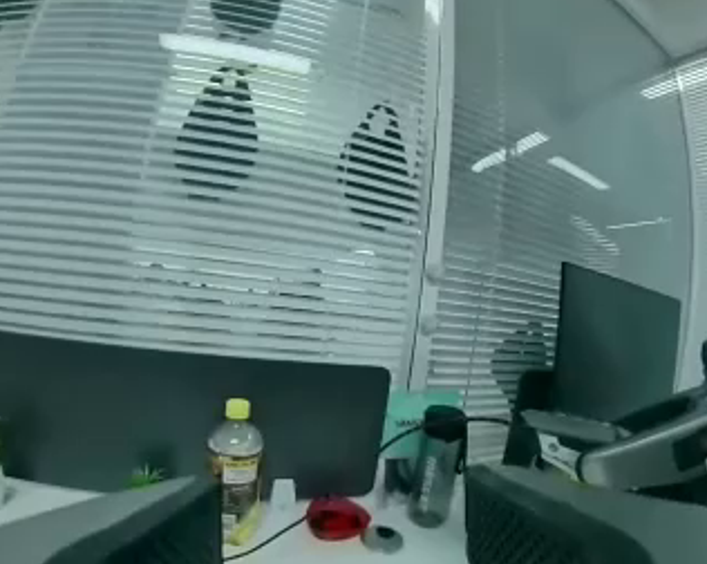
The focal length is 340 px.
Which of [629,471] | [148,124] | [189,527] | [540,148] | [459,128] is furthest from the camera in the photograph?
[540,148]

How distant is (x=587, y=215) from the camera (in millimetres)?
789

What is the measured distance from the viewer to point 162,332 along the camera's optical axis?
0.476 meters

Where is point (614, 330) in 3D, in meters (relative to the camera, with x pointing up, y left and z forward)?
(-0.087, -0.519, 0.576)

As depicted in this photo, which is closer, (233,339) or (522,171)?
(233,339)

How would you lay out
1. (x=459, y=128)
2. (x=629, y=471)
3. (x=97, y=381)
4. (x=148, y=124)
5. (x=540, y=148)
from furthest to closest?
(x=540, y=148)
(x=459, y=128)
(x=148, y=124)
(x=97, y=381)
(x=629, y=471)

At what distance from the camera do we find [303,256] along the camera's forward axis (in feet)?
1.845

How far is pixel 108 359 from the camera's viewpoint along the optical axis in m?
0.388

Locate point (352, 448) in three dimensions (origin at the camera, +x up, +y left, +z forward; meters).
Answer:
(-0.270, 0.000, 0.506)

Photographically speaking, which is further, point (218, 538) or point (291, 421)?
point (291, 421)

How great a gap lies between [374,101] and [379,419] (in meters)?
0.577

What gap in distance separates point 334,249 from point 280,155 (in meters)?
0.186

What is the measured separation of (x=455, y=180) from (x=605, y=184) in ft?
1.778

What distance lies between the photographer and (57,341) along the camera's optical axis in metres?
0.364

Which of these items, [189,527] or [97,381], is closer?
[189,527]

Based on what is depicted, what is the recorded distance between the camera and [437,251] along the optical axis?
23.21 inches

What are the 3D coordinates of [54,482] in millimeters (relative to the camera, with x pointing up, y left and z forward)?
(-293, 449, 349)

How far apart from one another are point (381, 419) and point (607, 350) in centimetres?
46.4

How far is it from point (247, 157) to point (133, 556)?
0.576 metres

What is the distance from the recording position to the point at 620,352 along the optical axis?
23.12 inches

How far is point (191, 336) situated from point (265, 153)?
327 mm

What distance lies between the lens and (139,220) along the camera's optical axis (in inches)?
18.82

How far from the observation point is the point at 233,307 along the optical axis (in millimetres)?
519
